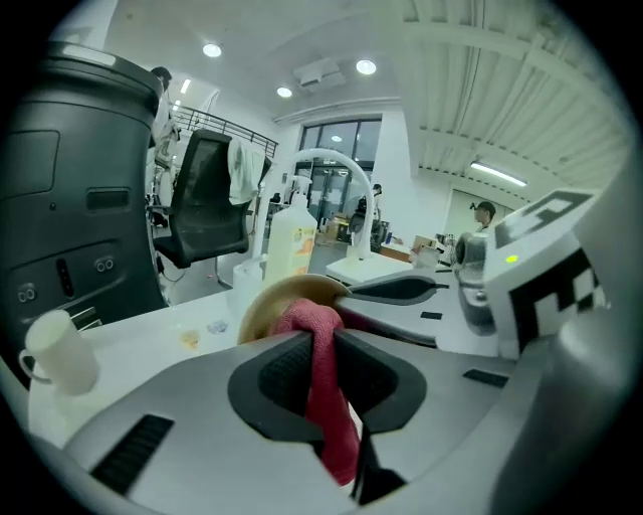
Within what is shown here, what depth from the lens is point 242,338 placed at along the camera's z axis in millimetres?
99

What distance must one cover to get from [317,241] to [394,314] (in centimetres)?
379.5

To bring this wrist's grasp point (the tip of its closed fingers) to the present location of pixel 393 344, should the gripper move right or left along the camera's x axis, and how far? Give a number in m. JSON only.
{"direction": "right", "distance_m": 0.032}

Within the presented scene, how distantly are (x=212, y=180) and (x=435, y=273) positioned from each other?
2.744 ft

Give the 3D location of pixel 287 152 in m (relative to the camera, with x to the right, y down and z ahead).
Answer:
(-1.343, -4.140, 5.356)

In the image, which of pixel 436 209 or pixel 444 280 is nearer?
pixel 444 280

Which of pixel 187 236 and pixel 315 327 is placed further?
pixel 187 236

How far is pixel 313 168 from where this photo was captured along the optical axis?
17.728 feet

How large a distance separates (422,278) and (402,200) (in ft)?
15.21

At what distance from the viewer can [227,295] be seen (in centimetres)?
31.3

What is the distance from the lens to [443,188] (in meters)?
3.30

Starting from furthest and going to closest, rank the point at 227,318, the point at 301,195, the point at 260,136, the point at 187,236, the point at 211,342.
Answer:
the point at 260,136 > the point at 187,236 > the point at 301,195 > the point at 227,318 > the point at 211,342

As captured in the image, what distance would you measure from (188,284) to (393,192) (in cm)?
478.9

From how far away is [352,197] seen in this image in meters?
4.92

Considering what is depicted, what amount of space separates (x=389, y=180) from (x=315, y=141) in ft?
11.10

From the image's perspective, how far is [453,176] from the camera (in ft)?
10.12

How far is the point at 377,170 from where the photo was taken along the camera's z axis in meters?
4.02

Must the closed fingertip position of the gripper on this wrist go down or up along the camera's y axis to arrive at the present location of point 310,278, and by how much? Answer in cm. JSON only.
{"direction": "up", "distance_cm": 3.2}

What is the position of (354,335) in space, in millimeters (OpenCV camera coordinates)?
(22, 53, 91)

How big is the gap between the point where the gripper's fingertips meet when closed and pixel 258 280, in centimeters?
22.4

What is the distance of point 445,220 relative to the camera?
11.212ft

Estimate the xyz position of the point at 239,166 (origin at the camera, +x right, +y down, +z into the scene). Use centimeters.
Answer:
(-36.1, -39.3, 56.9)

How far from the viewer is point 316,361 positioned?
9.4 centimetres

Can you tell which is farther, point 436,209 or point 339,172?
point 339,172

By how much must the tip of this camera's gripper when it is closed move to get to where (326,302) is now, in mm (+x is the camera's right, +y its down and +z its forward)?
(-3, -5, 42)

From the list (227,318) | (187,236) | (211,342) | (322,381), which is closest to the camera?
(322,381)

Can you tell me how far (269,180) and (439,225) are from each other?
473.2 cm
